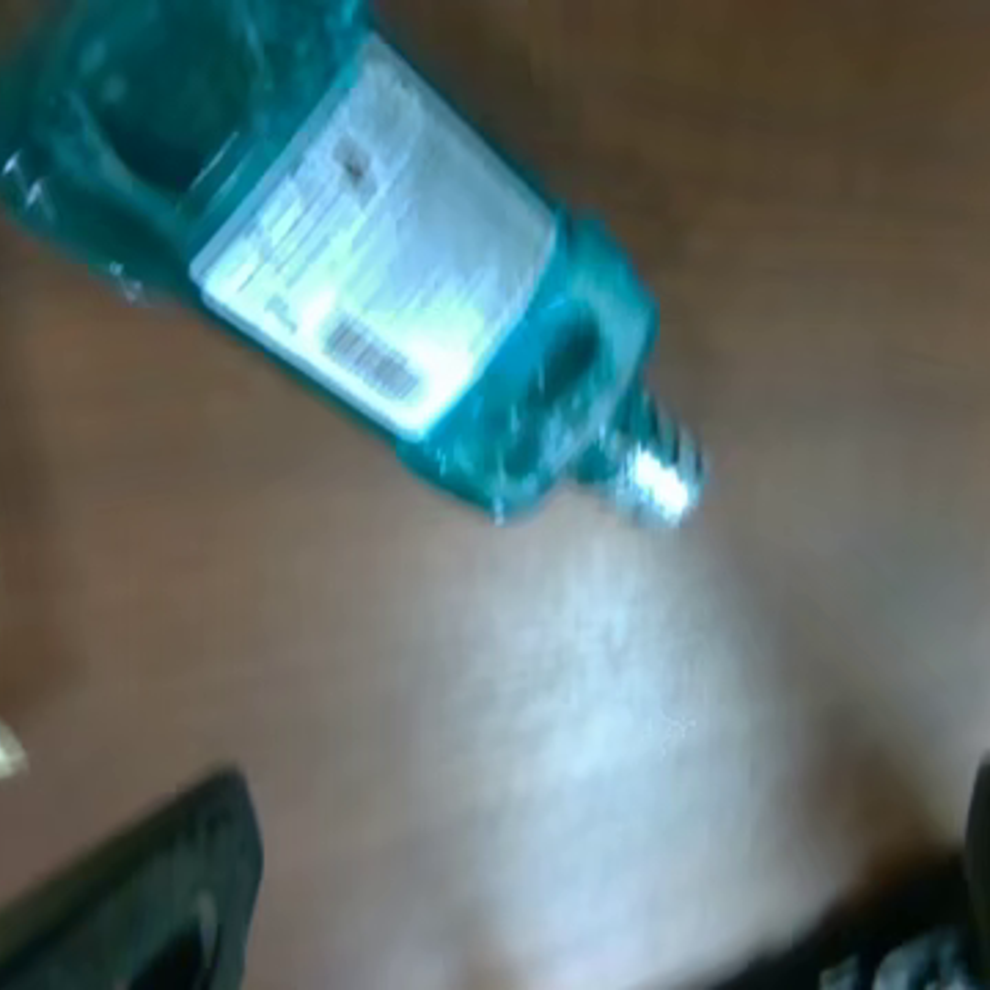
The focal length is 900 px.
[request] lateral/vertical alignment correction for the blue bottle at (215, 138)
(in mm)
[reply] left: 75 mm, then up: 59 mm
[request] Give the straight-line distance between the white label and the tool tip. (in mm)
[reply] about 134 mm
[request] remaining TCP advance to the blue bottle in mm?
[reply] about 108 mm
